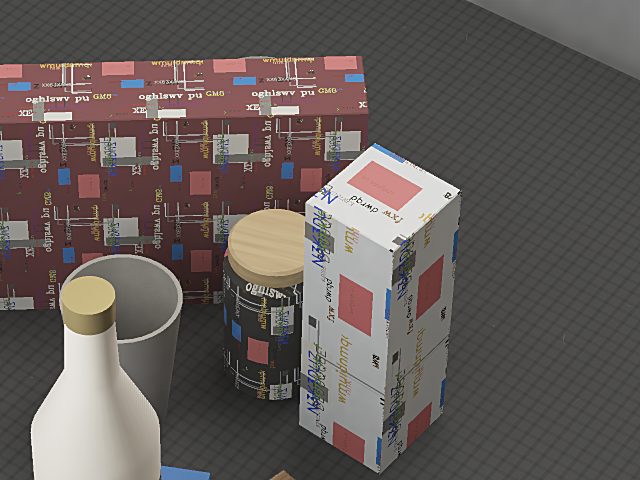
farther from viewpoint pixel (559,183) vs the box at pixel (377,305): Pixel (559,183)
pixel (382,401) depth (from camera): 5.8 feet
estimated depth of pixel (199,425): 6.1 feet
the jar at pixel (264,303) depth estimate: 5.9 feet
